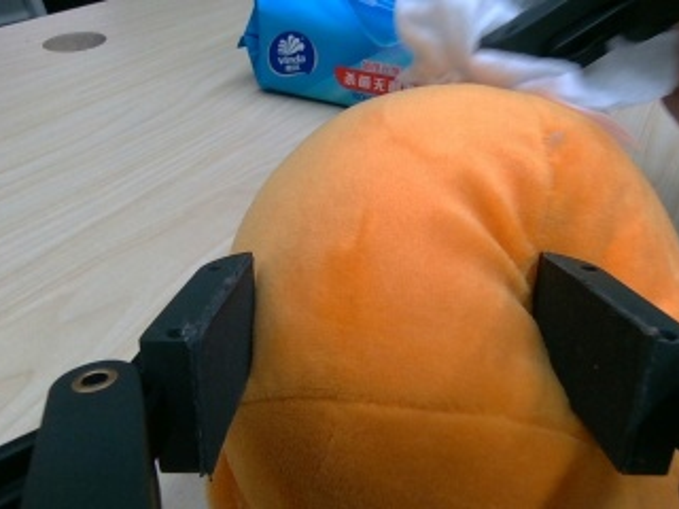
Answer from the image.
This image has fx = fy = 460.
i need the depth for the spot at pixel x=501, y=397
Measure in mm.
Its depth is about 73 millimeters.
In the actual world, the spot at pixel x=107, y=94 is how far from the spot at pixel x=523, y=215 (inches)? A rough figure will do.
Approximately 13 inches.
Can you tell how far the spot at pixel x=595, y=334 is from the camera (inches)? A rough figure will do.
Roughly 3 inches from the viewpoint.
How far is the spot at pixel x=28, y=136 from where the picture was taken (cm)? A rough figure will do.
The camera is 28 centimeters from the spot at pixel x=28, y=136.
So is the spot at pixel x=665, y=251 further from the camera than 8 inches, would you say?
no
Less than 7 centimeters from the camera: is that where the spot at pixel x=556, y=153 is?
no
